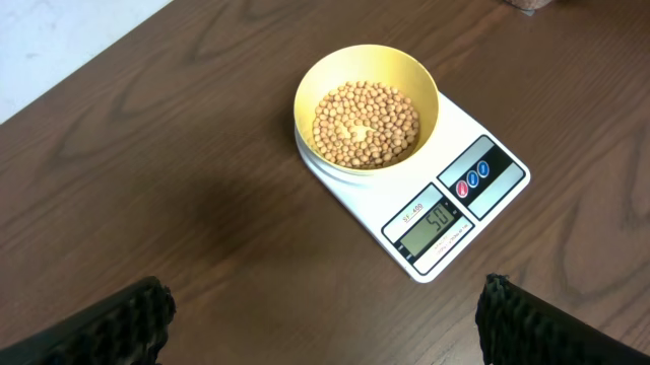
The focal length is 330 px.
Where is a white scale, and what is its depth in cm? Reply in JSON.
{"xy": [425, 209], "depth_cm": 30.0}
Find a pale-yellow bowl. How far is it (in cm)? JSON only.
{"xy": [367, 62], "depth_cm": 31.0}
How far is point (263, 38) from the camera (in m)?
0.415
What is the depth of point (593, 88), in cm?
34.9
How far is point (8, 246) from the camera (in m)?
0.347
